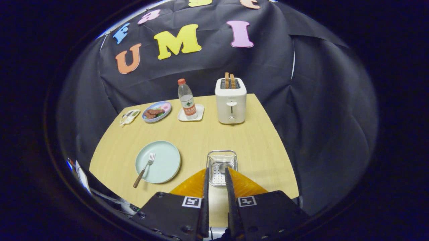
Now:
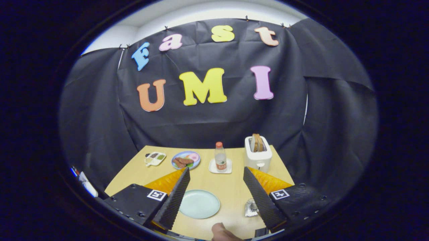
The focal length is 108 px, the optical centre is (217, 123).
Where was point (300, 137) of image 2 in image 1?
[288, 91]
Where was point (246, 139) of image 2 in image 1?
[219, 80]
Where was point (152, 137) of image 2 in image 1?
[130, 98]
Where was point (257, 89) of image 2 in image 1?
[235, 38]
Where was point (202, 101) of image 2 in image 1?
[176, 52]
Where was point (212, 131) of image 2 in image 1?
[187, 81]
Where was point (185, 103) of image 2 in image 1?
[159, 57]
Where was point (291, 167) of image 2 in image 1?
[280, 128]
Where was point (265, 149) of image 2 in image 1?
[238, 87]
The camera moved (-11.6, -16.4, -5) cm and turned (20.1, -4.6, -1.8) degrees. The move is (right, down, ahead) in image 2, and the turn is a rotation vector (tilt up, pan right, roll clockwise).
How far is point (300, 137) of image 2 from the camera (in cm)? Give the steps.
Same point in image 1: (288, 91)
Lens distortion: too large to triangulate
Estimated depth ~ 79.2 cm
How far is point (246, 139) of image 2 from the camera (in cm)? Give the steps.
Same point in image 1: (219, 80)
Lens distortion: too large to triangulate
Estimated depth ~ 61.2 cm
